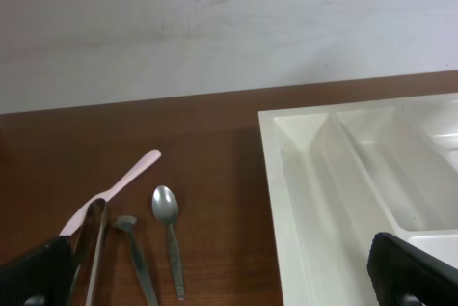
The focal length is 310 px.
Suppose the white tray at [408, 167] gets bumped leftward in the photo. Does that move it toward the centre?
yes
If the white tray at [408, 167] were knocked straight sideways toward the closer of the photo's left and right edges, which edge would it head for, right or left?
right
